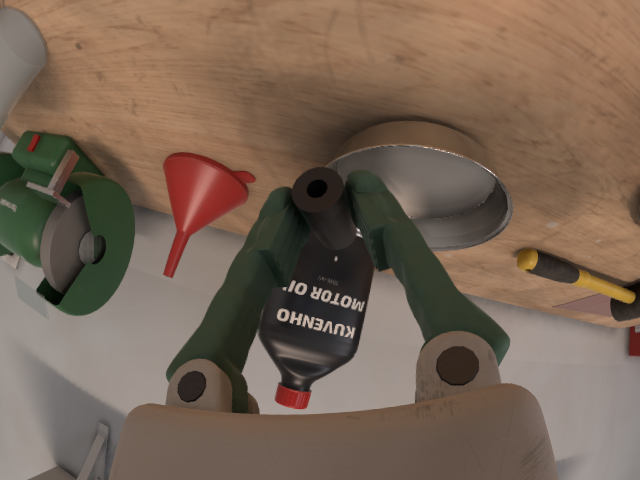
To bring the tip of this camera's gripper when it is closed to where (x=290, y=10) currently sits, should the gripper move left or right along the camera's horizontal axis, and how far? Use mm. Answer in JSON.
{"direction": "left", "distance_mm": 19}

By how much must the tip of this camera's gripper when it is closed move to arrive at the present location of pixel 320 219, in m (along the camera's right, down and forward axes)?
(-0.003, 0.008, -0.016)

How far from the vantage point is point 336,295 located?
31.1 centimetres

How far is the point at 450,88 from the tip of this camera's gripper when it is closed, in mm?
102

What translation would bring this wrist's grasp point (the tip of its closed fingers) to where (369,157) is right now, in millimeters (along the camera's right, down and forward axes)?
(33, -45, 70)

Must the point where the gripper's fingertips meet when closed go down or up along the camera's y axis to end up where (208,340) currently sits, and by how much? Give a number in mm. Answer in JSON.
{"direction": "down", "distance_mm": 46}

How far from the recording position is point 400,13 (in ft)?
0.34

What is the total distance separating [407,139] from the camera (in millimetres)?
147

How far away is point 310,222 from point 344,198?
1.9 cm

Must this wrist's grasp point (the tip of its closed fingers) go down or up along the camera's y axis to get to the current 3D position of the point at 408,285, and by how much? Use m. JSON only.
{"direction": "down", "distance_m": 0.029}

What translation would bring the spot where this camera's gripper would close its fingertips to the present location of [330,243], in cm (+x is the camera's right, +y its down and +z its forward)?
(0.2, 1.8, 0.9)

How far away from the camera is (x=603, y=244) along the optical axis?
217mm

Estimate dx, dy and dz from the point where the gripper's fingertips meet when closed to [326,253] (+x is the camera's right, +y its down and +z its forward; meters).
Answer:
(0.004, 0.031, 0.186)

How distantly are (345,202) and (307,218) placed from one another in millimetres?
17

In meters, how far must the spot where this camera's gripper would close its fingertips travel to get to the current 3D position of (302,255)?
0.18

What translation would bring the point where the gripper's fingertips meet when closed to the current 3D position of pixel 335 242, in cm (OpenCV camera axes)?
(0.5, 1.7, 0.8)

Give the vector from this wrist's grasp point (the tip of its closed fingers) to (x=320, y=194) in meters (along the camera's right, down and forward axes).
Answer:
(-0.003, -0.004, -0.006)

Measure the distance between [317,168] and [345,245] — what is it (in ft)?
0.15

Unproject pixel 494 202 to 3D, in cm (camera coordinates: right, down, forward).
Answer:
(13.6, -2.9, 19.5)

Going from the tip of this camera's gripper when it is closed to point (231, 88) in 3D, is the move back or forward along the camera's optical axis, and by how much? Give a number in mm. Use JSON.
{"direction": "forward", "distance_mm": 45}
